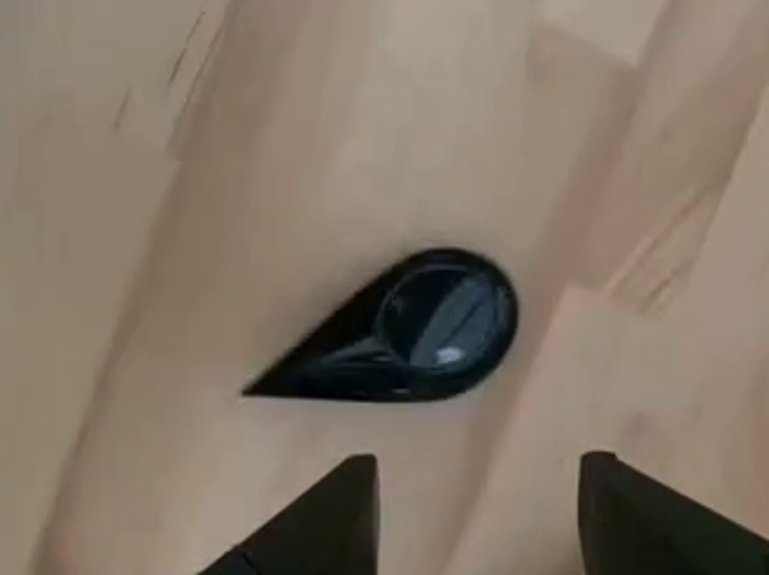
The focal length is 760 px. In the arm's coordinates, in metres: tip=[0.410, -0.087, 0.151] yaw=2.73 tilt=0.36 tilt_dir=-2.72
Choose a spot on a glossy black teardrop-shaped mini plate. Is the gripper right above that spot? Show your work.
Glossy black teardrop-shaped mini plate: at (413, 343)
Spot straight below the gripper: (342, 390)
Error right in the image ≈ 0.024 m
Error up in the image ≈ 0.015 m
Image right, in the arm's axes = (cos(yaw), sin(yaw)) = (cos(2.73), sin(2.73)) = (-0.916, 0.400)
Image up, in the arm's axes = (-sin(yaw), cos(yaw)) = (-0.400, -0.916)
Move = error right × image right + error up × image up = 0.024 × (-0.916, 0.400) + 0.015 × (-0.400, -0.916) = (-0.028, -0.004) m
Goal = tip + move = (0.410, -0.087) + (-0.028, -0.004) = (0.382, -0.091) m
Distance to move = √((-0.028)² + (-0.004)²) = 0.028 m
Lined up (within 0.02 m)? 0.028 ≥ 0.02, so no
